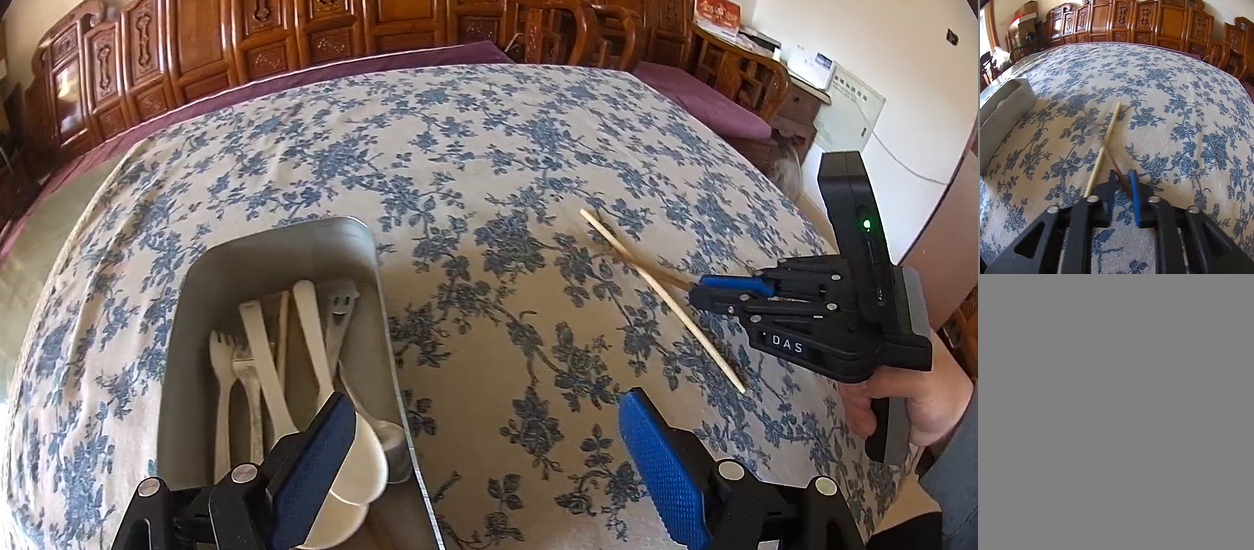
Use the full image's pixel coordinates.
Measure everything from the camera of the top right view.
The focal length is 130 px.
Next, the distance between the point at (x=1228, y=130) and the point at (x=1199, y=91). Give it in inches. 4.3 in
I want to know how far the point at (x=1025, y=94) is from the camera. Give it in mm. 193 mm
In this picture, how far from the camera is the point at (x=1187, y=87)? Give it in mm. 235 mm
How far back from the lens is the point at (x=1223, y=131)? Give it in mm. 159 mm
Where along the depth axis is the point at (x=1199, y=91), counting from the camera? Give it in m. 0.226 m
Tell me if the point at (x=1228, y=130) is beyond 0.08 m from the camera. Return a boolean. true
